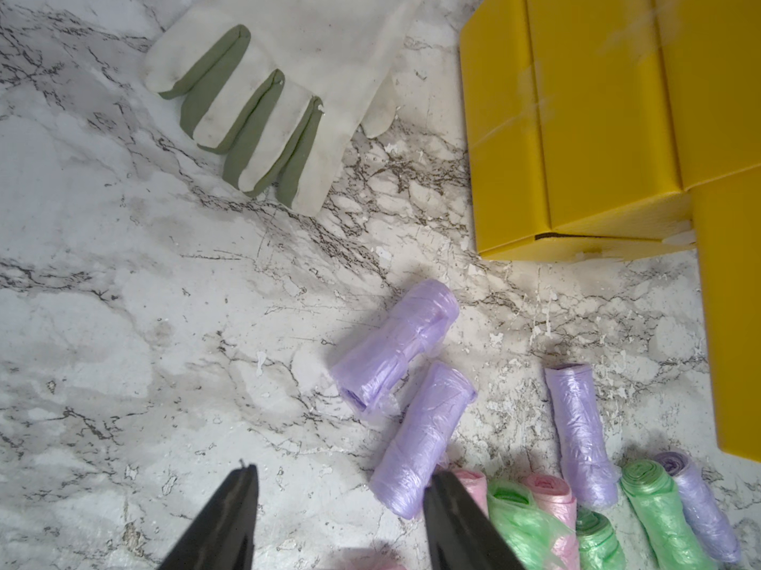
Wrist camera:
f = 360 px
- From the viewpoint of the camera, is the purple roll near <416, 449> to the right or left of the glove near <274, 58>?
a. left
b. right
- b.
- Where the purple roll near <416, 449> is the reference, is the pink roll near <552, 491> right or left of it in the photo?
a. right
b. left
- a.
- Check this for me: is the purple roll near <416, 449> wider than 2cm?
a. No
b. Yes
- b.
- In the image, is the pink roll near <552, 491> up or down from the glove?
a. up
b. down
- b.
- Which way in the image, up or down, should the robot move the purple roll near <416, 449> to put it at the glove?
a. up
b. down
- a.
